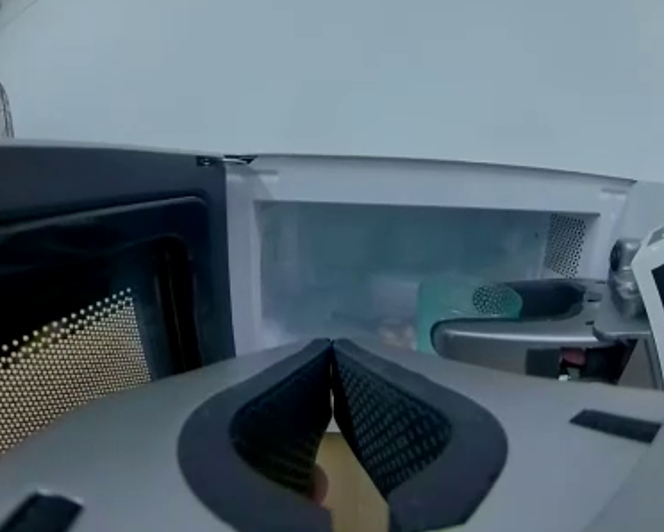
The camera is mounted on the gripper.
How far away from the viewer does pixel 241,372 sit? Report lengths in centimeters. Roughly is fine. Leave out the unit.
Answer: 8
Give a pixel on the cup, and its distance along the optical axis in centimeters. If it isn't there, say "skip".
Answer: 450,311, 20 cm
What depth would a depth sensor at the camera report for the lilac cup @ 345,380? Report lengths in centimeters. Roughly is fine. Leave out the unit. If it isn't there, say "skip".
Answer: skip
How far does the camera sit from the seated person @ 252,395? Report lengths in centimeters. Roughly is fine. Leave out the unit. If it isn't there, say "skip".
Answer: skip
